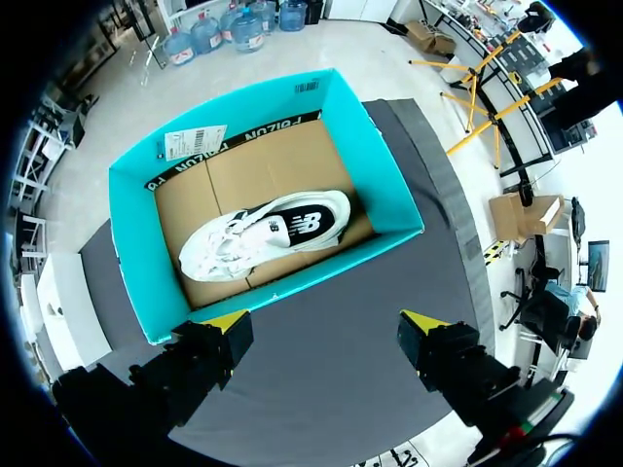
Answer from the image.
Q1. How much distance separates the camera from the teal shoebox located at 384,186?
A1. 28.0 centimeters

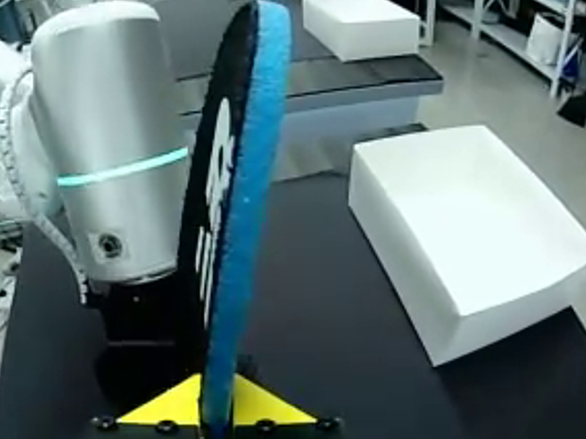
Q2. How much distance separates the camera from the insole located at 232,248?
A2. 8.1 centimeters

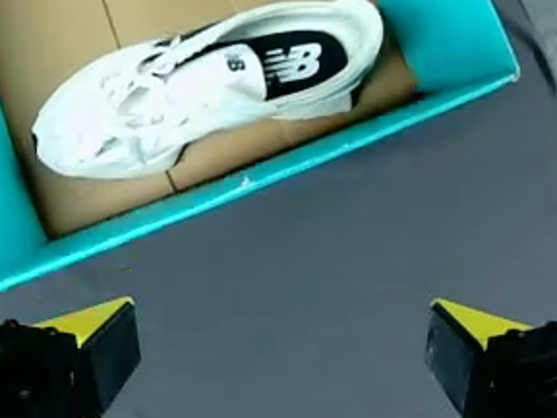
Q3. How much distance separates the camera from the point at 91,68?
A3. 29.1 centimeters

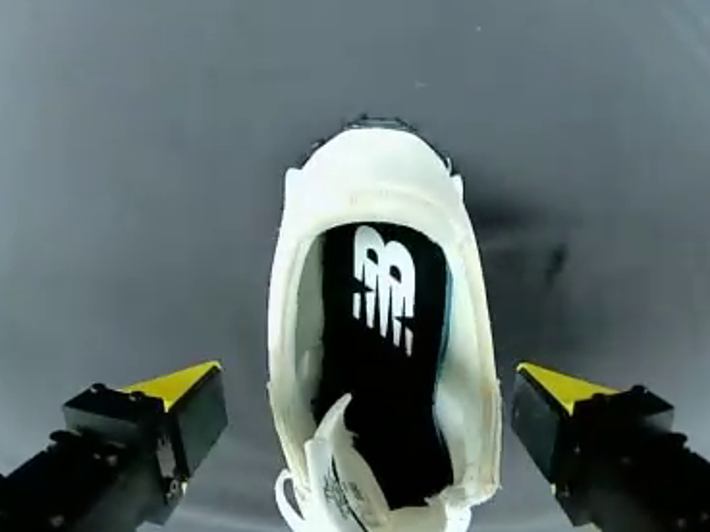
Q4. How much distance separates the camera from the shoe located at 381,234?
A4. 16.8 centimeters

